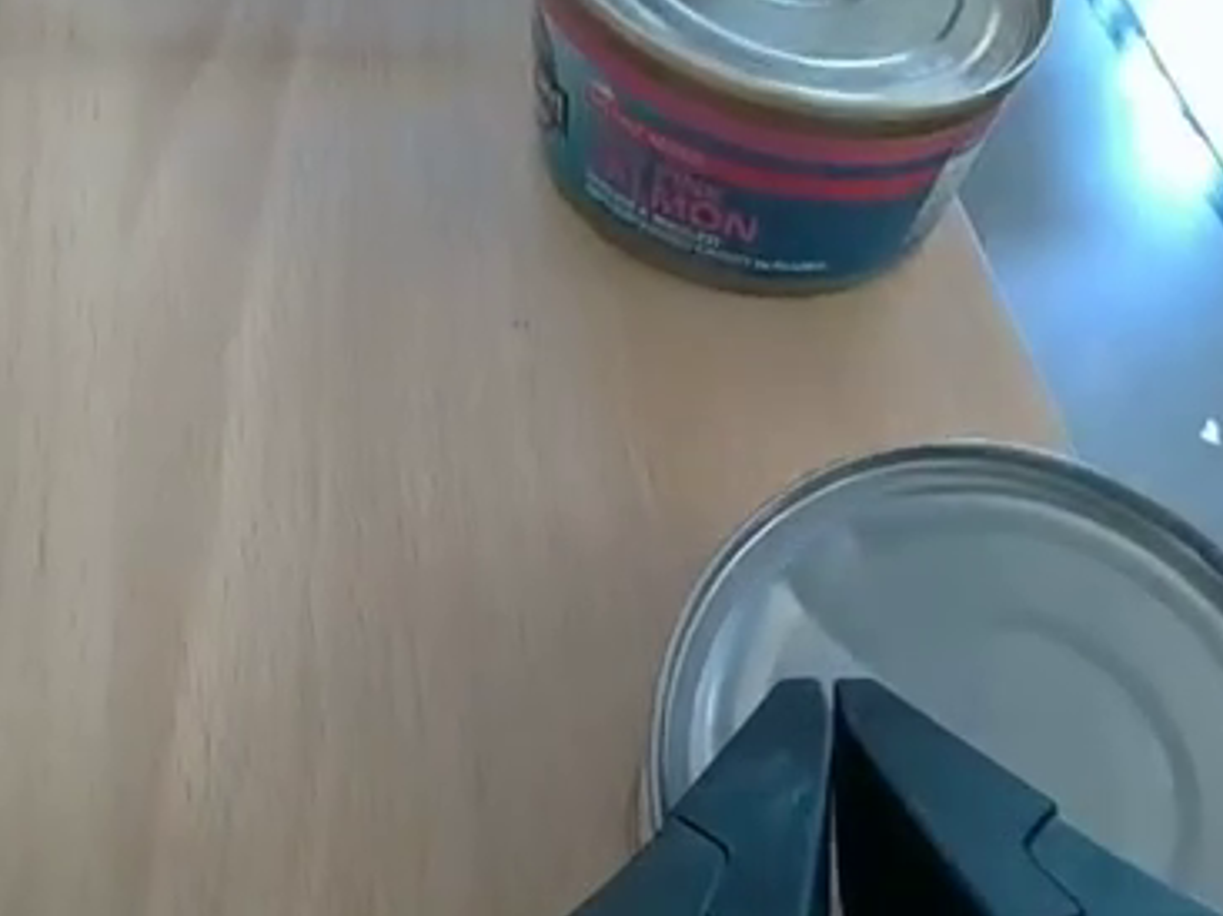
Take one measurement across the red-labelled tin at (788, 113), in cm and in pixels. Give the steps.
True size ≈ 7.6 cm
Opposite edges: (536, 113), (997, 113)
Size in pixels = 997 − 536 = 461 px
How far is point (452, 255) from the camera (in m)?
0.182
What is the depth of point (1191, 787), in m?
0.133
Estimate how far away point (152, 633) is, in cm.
14.0
